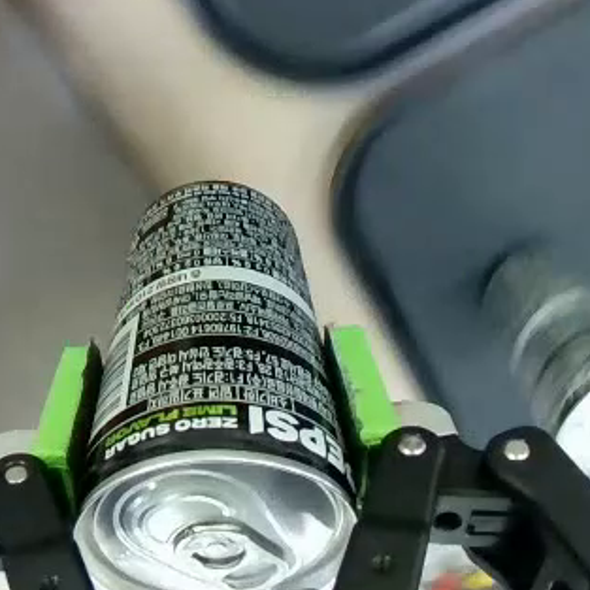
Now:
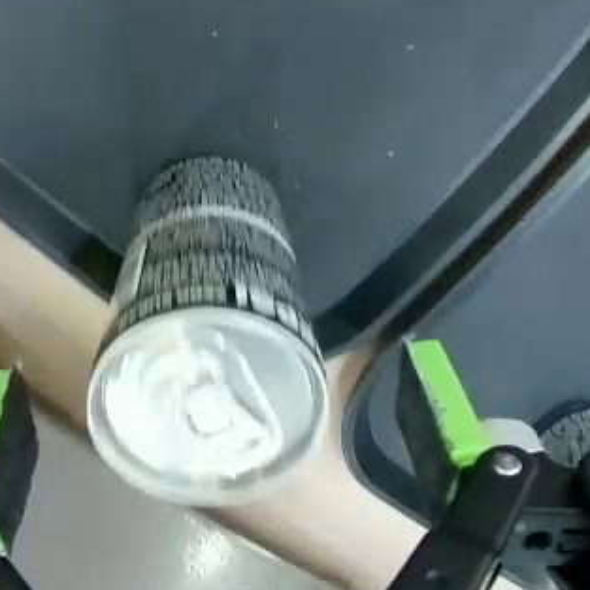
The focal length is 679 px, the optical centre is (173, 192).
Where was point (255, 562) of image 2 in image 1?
hidden
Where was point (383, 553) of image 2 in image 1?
hidden
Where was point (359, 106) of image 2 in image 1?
out of view
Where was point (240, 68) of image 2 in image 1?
out of view
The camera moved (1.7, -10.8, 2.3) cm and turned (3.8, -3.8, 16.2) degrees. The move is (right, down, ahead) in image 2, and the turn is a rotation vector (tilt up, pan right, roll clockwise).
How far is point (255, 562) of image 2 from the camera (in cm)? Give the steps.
In image 1: hidden, so can't triangulate
Depth ≈ 31.1 cm
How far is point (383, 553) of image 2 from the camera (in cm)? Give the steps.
In image 1: hidden, so can't triangulate
Depth ≈ 31.1 cm
